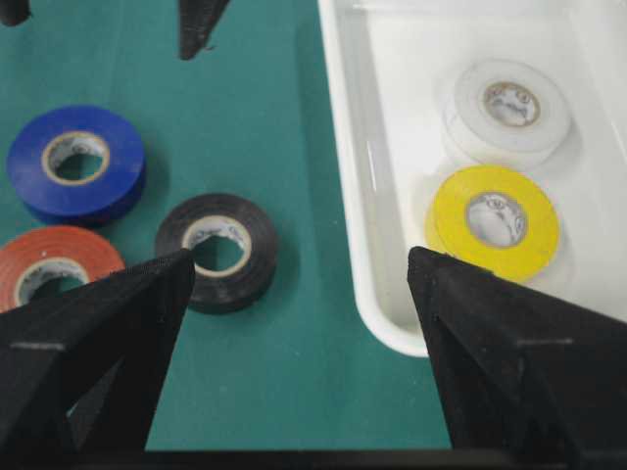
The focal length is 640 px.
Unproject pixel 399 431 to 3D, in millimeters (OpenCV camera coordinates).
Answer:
(45, 94, 320)

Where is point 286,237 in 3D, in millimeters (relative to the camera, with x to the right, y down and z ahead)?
(-14, -4, 364)

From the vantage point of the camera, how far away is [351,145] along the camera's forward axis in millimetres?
351

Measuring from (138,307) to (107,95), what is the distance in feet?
1.023

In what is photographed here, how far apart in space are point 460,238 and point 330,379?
0.105 meters

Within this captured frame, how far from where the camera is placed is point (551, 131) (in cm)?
39.1

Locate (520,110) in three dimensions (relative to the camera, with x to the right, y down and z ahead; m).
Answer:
(0.134, -0.086, 0.405)

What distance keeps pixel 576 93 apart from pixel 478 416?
37.6 cm

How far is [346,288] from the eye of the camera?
13.90 inches

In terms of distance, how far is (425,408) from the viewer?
32.7cm

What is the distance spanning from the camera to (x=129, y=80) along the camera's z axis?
40.3cm

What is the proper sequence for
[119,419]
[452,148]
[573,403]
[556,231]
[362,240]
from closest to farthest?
[573,403]
[119,419]
[362,240]
[556,231]
[452,148]

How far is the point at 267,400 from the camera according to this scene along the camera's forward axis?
0.321 m

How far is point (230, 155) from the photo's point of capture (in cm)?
38.5

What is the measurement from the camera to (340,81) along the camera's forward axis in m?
0.369

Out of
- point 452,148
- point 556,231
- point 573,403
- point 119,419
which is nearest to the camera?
point 573,403

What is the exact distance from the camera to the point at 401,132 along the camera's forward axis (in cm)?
40.4

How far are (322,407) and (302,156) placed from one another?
15.3 centimetres

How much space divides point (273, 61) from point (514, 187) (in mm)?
176

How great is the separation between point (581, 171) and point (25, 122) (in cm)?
34.5

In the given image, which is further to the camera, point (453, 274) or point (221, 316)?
point (221, 316)

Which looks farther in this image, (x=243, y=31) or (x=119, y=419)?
(x=243, y=31)
